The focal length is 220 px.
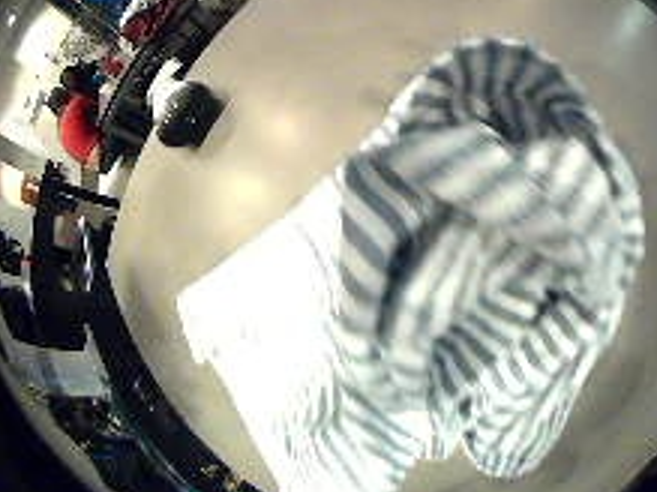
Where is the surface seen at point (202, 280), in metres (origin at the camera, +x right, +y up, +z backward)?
(-0.120, -0.038, -0.207)

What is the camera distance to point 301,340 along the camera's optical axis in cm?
16.8

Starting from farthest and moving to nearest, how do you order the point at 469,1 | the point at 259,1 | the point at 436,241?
the point at 259,1 > the point at 469,1 > the point at 436,241

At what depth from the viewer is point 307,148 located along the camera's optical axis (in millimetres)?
183

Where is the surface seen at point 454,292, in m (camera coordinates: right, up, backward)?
(0.045, -0.019, -0.076)

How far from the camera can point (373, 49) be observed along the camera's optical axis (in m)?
0.160

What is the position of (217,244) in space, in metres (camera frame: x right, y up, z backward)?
(-0.110, -0.003, -0.218)

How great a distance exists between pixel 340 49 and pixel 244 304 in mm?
261

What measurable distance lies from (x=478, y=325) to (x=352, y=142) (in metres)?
0.152

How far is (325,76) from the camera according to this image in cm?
17.9

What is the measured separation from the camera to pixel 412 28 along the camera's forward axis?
0.142m

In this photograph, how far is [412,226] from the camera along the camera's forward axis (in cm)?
6.9

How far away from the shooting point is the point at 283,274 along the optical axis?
0.571 feet

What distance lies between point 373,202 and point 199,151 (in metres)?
0.273

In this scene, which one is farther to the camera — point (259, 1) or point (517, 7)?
point (259, 1)

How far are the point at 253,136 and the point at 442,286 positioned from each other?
0.219 meters

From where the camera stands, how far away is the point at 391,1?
0.490 ft

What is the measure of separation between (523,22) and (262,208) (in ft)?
1.087

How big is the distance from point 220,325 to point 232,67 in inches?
12.46

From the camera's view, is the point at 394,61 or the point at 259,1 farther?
the point at 259,1

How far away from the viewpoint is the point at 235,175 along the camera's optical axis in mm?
216

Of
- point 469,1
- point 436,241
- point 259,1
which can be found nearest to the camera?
point 436,241

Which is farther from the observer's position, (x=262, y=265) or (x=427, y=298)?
(x=262, y=265)
